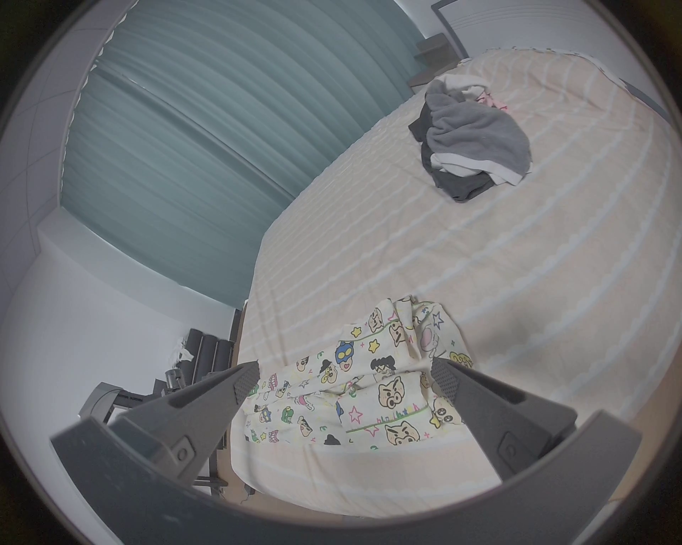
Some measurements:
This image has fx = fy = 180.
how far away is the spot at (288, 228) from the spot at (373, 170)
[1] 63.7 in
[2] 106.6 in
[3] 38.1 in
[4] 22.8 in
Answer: 4
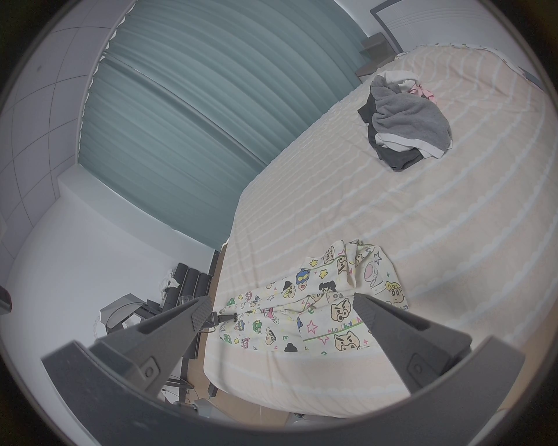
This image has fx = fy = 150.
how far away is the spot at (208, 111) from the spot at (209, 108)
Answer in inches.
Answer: 1.1 in.
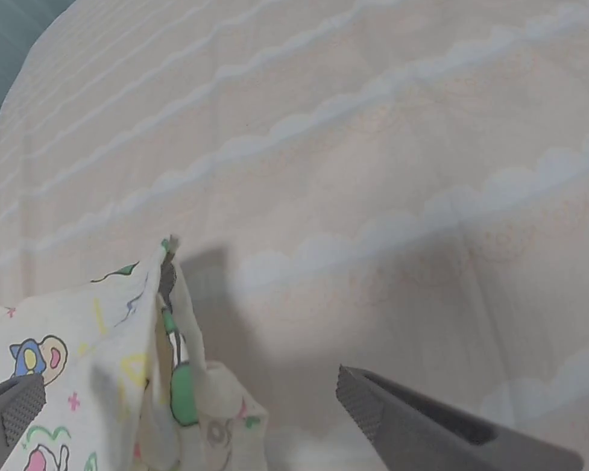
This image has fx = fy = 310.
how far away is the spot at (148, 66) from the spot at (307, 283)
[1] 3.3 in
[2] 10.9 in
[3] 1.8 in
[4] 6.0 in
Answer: 2
